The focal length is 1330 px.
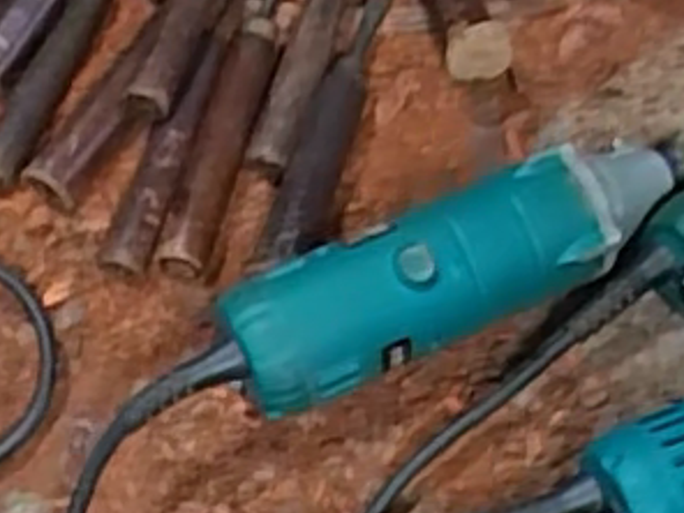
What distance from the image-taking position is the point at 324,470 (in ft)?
1.592

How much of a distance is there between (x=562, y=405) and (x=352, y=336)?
9.0 centimetres

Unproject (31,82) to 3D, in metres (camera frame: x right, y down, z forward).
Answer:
(-0.128, -0.071, 0.560)

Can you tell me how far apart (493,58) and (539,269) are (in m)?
0.098

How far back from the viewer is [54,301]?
524mm

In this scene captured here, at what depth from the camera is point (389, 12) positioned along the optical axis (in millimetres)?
585

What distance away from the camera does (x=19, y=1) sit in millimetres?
567

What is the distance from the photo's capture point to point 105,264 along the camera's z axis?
20.68 inches

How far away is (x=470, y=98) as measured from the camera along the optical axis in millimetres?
568

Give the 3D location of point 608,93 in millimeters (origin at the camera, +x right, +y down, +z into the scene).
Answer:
(114, -69, 571)

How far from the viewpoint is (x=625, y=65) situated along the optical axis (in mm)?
576

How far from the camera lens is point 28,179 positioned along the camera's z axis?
0.537 m

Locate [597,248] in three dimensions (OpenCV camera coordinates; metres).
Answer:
(0.093, -0.003, 0.482)

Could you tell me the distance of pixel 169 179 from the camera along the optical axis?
0.532 m
